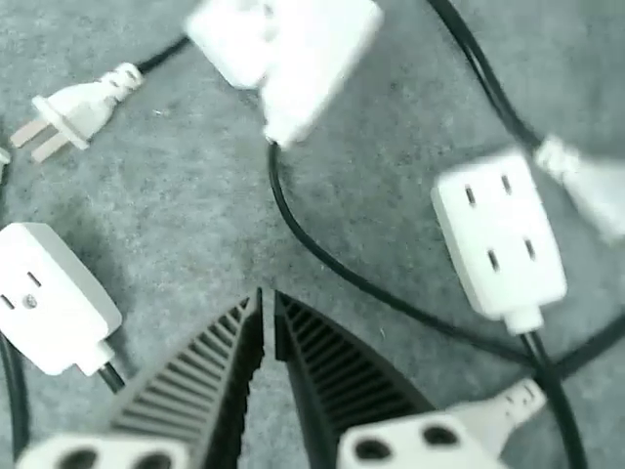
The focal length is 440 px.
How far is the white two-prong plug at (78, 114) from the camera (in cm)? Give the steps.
True size ≈ 2.1 cm
Edge pixels: (68, 87), (88, 139)
Apparent size = sqrt((88 - 68)^2 + (139 - 87)^2) = 56 px
Distance from the camera = focal length * true size / apparent size = 440 * 2.1 / 56 = 16.5 cm
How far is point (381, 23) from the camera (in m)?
0.180
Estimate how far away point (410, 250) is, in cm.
16.5
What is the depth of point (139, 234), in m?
0.175
